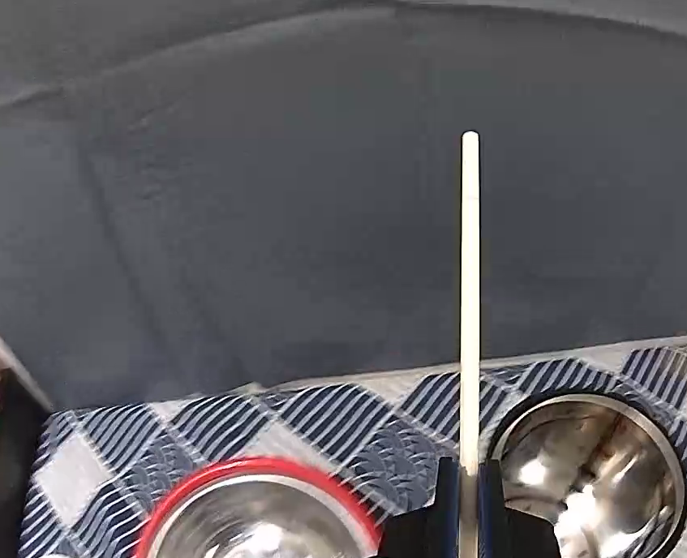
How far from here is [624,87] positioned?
0.824 feet

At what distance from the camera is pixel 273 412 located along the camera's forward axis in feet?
1.420

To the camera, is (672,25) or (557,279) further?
(557,279)

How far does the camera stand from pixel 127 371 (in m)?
0.424

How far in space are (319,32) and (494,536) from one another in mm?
240

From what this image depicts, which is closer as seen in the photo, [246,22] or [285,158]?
[246,22]

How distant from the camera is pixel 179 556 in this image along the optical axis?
310 mm

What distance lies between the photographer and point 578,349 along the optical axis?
1.438 feet

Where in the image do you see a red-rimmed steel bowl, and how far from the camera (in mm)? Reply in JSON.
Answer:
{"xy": [247, 546], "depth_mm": 328}

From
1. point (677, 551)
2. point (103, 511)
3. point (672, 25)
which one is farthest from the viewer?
point (103, 511)

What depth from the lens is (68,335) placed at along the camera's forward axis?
0.391 meters

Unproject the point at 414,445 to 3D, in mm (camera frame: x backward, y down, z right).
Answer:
(-397, 138, 57)

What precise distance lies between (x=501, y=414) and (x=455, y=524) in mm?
342

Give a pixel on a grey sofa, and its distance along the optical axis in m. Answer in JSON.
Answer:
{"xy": [434, 148], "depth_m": 0.288}

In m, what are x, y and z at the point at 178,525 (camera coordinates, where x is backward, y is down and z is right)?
(-0.319, 0.170, -0.129)

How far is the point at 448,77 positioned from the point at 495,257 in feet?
0.480

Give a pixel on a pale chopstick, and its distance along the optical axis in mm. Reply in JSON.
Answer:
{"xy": [468, 327], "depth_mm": 133}

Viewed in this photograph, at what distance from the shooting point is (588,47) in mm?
237

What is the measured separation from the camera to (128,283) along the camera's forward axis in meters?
0.356

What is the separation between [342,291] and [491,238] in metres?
0.115
